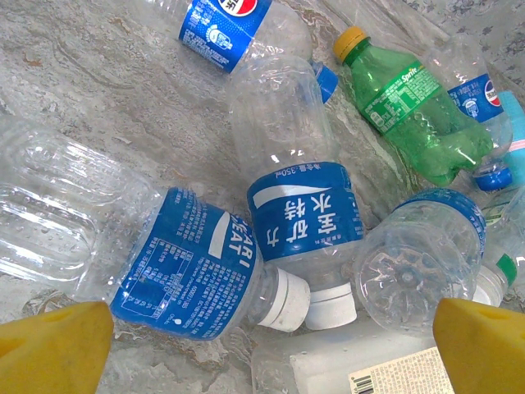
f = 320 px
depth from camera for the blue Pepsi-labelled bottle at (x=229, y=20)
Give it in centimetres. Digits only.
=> 19.8
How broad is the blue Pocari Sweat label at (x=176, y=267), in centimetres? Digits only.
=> 5.0
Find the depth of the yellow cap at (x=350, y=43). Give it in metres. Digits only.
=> 0.280
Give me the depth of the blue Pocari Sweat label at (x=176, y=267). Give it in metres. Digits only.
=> 0.129
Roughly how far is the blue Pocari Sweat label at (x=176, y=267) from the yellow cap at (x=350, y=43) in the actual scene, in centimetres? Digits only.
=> 24.7
